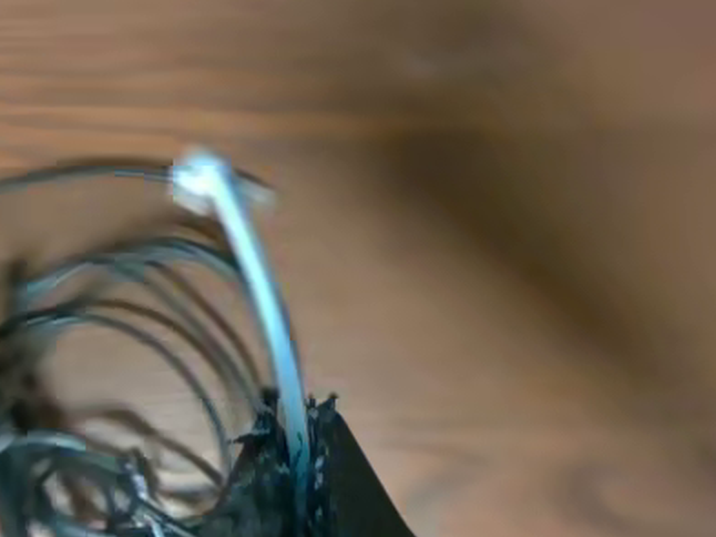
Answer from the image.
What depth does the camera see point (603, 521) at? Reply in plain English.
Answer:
I'd estimate 32.1 cm.
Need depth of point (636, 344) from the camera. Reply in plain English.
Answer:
Roughly 33.7 cm.
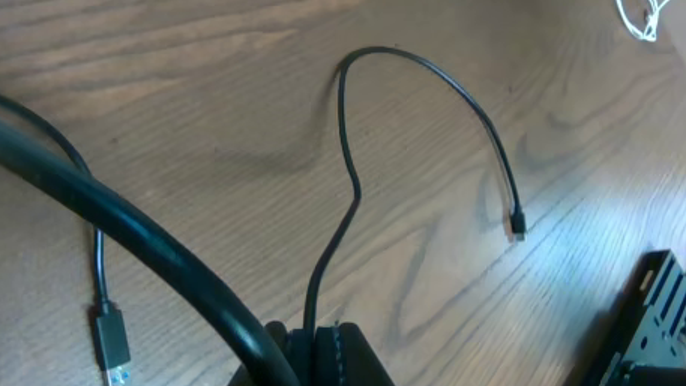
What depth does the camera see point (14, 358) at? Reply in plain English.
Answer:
I'd estimate 22.2 cm.
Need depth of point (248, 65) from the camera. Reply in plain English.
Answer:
Roughly 33.3 cm.
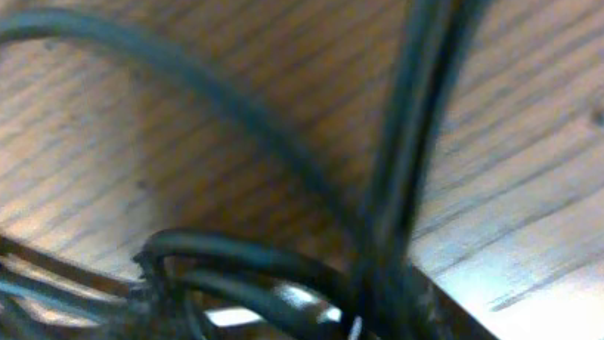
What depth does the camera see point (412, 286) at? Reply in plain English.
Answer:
I'd estimate 7.8 cm.
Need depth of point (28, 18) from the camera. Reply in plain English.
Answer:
Roughly 9.4 cm.
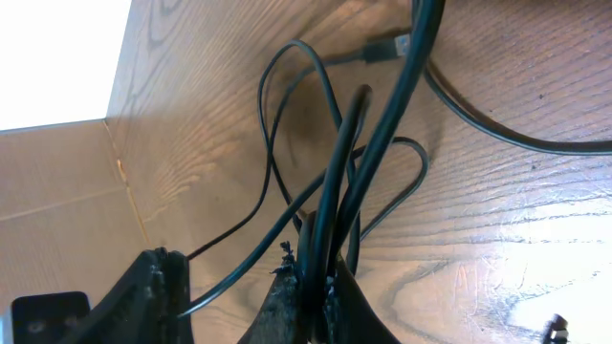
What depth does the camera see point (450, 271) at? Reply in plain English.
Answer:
I'd estimate 22.8 cm.
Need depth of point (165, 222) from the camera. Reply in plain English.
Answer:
Roughly 72.3 cm.
